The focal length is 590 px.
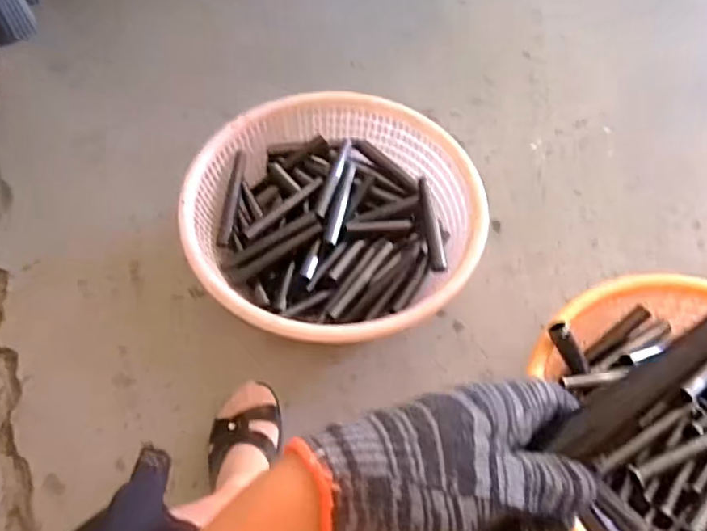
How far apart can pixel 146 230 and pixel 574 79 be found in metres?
0.849

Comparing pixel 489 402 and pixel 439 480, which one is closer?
pixel 439 480

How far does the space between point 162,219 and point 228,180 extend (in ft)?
0.446

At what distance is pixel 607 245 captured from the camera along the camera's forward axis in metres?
0.950

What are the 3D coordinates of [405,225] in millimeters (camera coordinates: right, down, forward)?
(78, -61, 897)

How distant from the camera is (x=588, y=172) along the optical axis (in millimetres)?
1023

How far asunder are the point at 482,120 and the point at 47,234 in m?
0.746

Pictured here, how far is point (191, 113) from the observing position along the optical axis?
3.525 feet

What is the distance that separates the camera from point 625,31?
1181mm

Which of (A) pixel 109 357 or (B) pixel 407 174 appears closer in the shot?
(A) pixel 109 357

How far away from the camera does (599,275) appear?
0.918 metres

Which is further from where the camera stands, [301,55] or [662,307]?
[301,55]

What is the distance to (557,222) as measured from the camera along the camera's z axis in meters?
0.963

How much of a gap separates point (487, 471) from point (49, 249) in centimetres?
83.3

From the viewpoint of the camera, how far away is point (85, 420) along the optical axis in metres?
0.752

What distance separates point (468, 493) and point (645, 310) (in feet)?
2.064

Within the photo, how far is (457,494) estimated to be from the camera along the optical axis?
0.752ft

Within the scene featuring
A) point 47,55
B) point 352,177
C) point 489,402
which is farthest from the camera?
point 47,55

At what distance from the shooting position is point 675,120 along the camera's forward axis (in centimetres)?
107.8

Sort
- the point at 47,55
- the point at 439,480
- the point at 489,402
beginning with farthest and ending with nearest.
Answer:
the point at 47,55 → the point at 489,402 → the point at 439,480

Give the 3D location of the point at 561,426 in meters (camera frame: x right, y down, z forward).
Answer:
(0.096, 0.075, 0.279)

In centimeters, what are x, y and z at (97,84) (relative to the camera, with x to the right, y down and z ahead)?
(-46.8, -33.1, 107.5)
